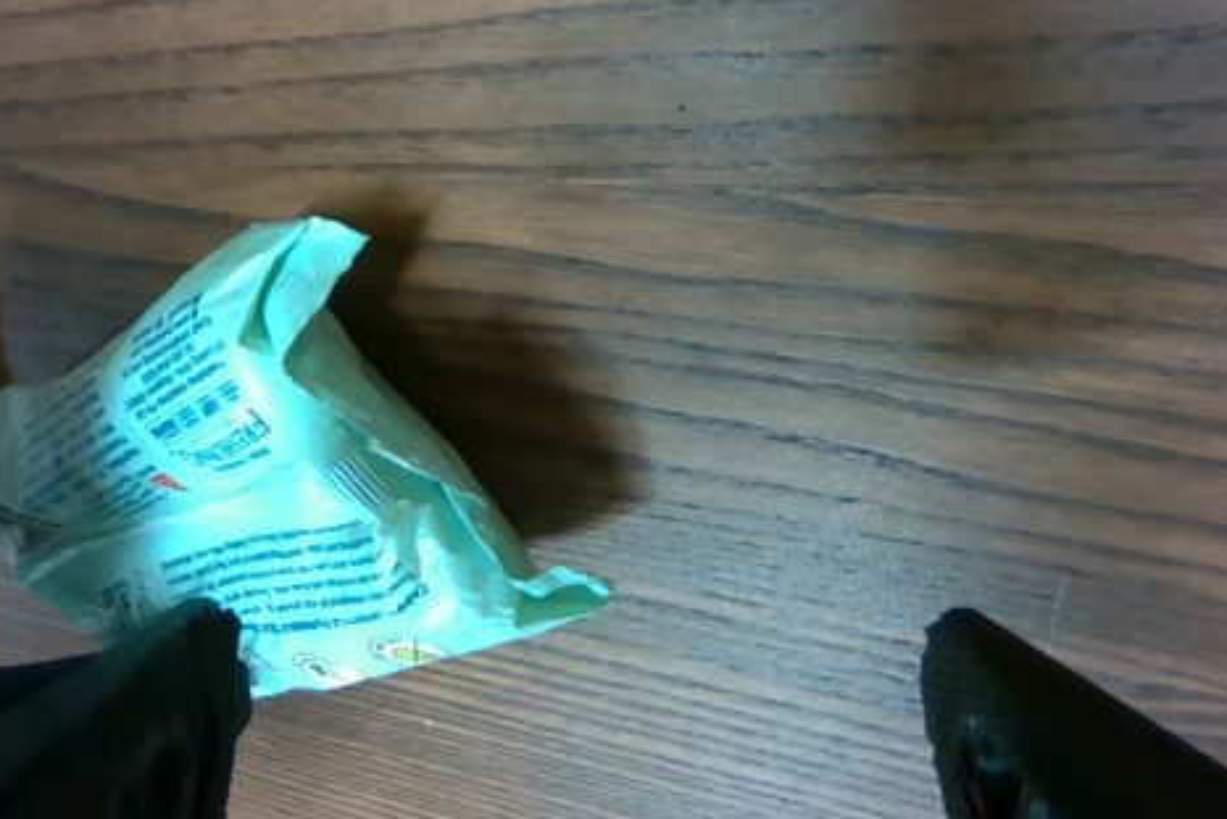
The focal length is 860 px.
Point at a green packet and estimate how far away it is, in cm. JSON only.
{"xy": [219, 467], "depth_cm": 12.7}
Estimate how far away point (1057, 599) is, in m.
0.129
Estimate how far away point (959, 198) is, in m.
0.111
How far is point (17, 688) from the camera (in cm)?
14.0
